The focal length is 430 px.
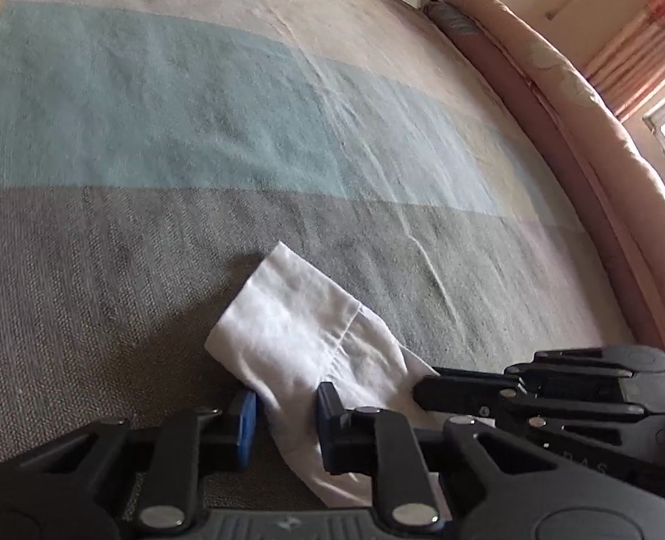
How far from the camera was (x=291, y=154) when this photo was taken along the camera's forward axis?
0.877 feet

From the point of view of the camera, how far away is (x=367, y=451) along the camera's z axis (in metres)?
0.10

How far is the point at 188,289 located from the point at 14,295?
0.240 ft

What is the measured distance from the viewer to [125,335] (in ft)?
0.48

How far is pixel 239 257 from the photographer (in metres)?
0.20

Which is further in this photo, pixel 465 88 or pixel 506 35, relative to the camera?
pixel 506 35

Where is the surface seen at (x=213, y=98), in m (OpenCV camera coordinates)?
(-0.074, -0.111, 0.253)

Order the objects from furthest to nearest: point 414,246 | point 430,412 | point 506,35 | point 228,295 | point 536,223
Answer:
point 506,35
point 536,223
point 414,246
point 430,412
point 228,295

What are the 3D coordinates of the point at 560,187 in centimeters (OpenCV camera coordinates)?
(45.2, -16.6, 75.5)

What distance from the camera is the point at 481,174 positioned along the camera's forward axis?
1.512 feet

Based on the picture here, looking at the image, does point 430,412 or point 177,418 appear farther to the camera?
point 430,412

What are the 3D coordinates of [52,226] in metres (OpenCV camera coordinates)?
(-0.114, -0.019, 0.150)

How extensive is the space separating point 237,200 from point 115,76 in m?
0.11

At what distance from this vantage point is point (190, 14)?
0.977 ft

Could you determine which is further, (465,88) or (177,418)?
(465,88)

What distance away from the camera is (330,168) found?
28.5 centimetres

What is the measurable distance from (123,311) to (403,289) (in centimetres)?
16.5

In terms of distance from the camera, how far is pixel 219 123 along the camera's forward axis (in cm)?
24.3

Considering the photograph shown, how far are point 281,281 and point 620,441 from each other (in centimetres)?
16.0

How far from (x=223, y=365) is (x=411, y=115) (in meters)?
0.35

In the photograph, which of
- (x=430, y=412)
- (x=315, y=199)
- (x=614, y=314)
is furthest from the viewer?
(x=614, y=314)

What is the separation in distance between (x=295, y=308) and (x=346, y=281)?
0.06 m

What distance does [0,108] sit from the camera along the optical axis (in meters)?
0.16
